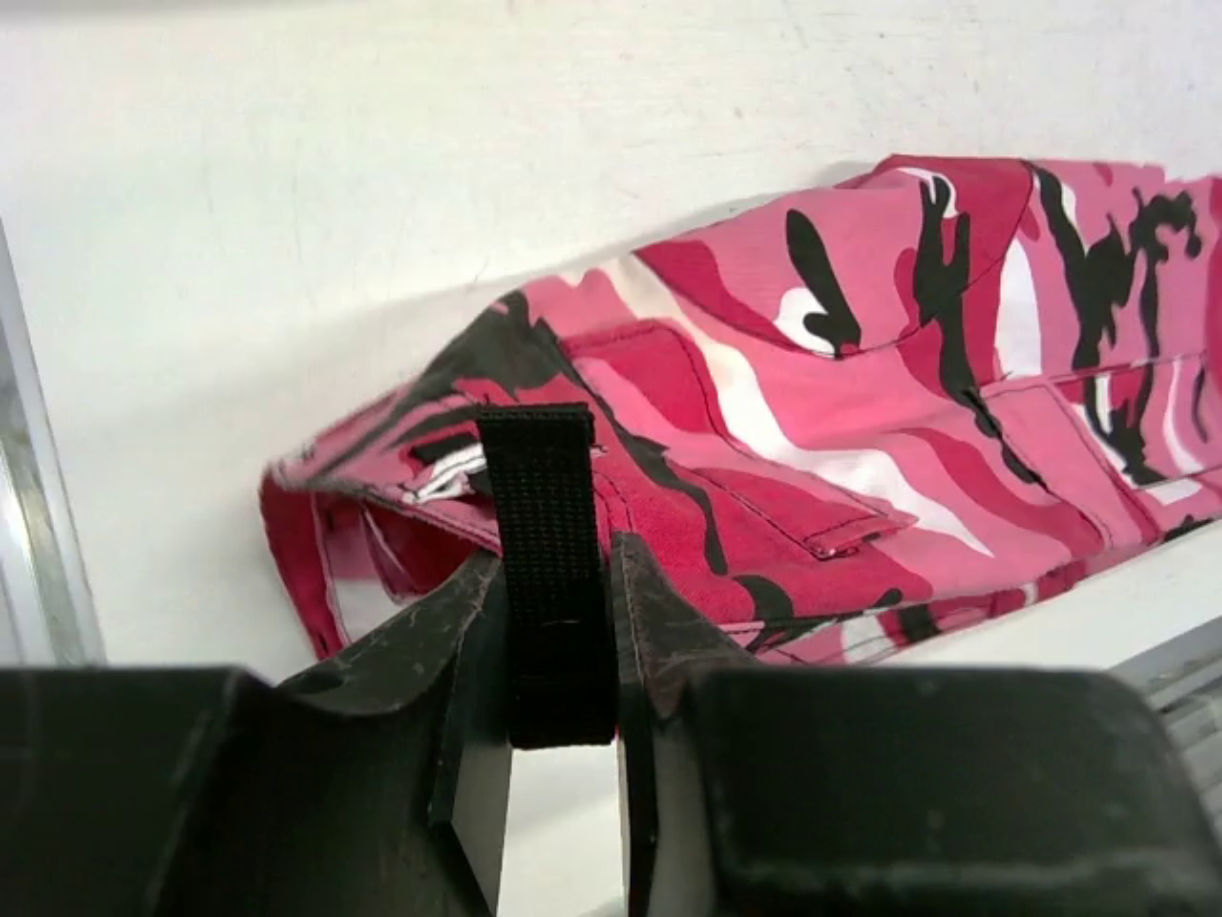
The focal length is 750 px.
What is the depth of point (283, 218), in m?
0.305
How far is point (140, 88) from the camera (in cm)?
29.1
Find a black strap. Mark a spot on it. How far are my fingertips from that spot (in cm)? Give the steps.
Where the fingertips would meet: at (569, 550), depth ≈ 14.9 cm
Black strap: at (537, 447), depth ≈ 11.0 cm
Forward = object depth - fingertip depth = 11.0 - 14.9 = -3.9 cm
Right of the fingertips ≈ -0.3 cm
Down from the fingertips ≈ -1.9 cm
Straight-line distance = sqrt(forward^2 + right^2 + down^2) = sqrt((-3.9)^2 + (-0.3)^2 + (-1.9)^2) = 4.3 cm
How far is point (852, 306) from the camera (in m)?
0.349
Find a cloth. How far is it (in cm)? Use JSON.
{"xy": [902, 400], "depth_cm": 36.7}
